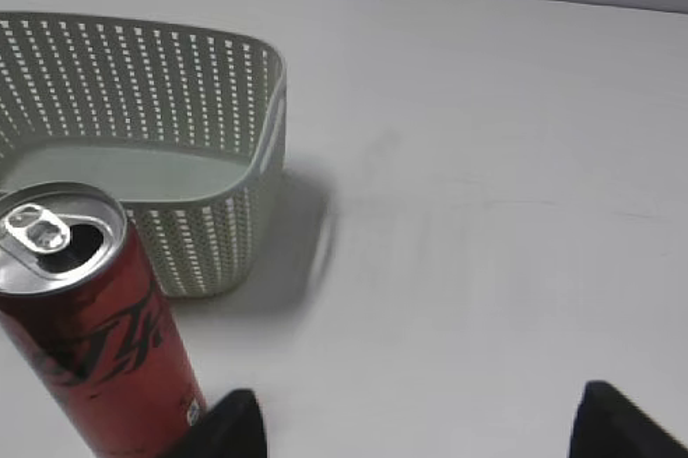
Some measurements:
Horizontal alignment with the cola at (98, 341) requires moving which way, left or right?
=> left
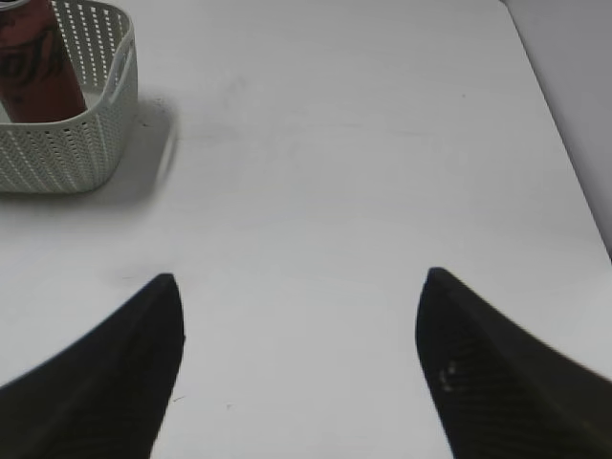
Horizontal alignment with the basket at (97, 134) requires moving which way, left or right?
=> left
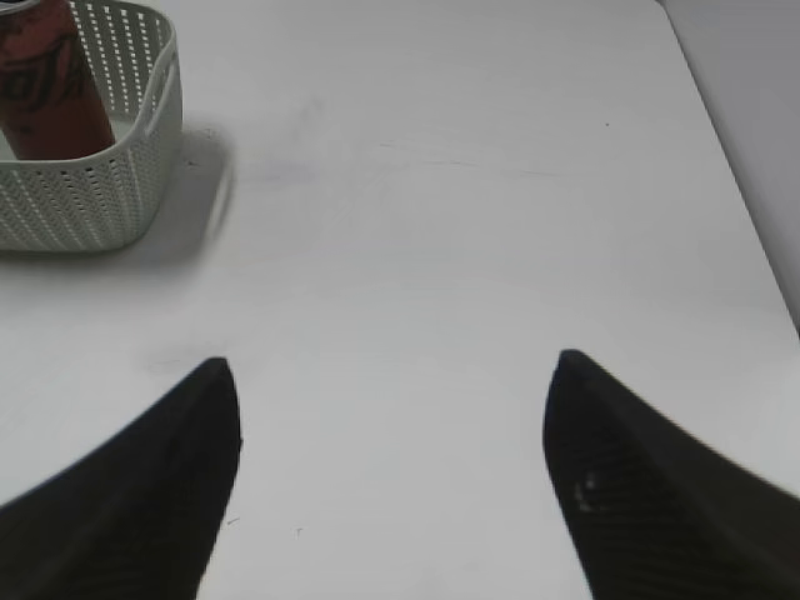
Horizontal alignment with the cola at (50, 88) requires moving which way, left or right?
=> left
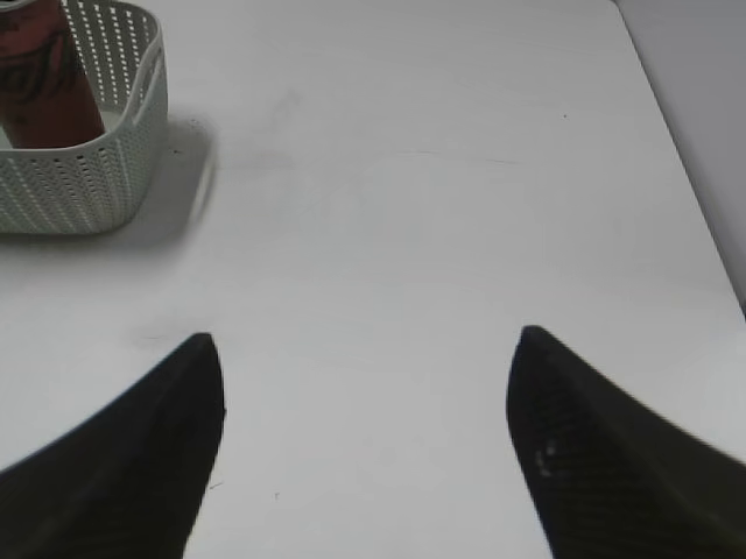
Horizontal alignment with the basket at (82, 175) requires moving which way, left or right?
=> left
